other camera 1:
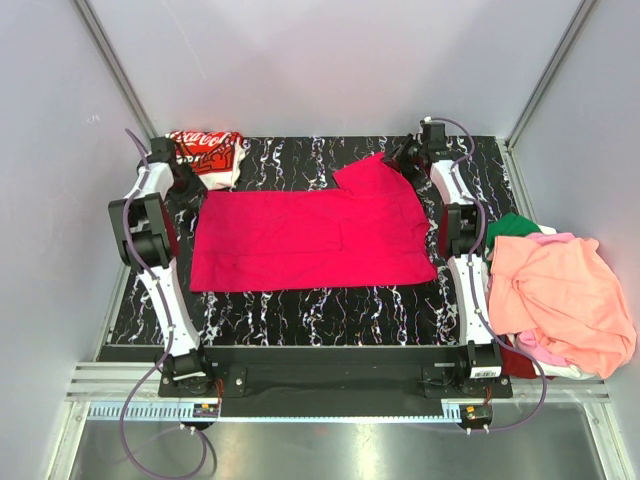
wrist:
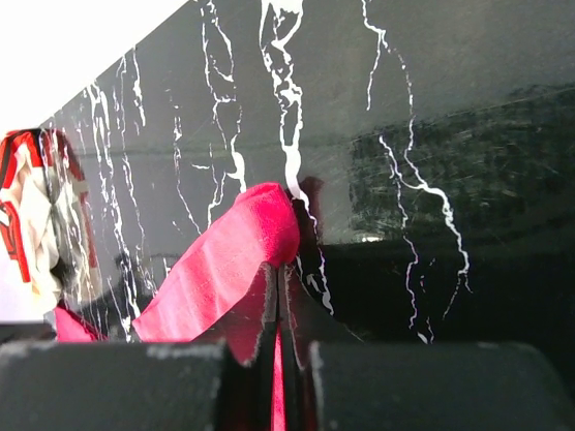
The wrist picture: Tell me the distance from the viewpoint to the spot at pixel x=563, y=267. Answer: 82 mm
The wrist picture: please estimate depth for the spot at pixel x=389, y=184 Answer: 111 mm
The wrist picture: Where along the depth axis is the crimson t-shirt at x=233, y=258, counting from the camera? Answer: 158 mm
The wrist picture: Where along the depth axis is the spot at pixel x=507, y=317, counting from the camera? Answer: 92 mm
